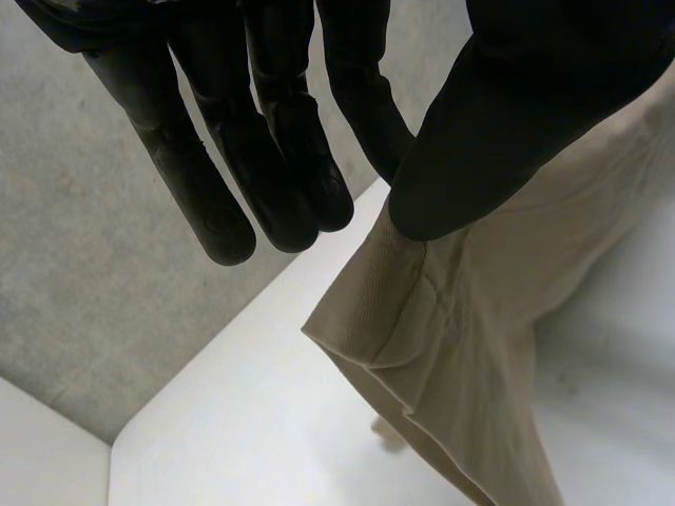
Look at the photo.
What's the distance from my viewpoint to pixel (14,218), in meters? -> 0.705 meters
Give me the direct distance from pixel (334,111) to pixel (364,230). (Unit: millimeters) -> 288 millimeters
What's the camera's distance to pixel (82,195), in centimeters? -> 74.3 centimeters
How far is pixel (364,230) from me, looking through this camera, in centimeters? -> 86.9 centimeters
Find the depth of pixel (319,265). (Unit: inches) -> 33.8 inches
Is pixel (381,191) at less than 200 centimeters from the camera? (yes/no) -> yes
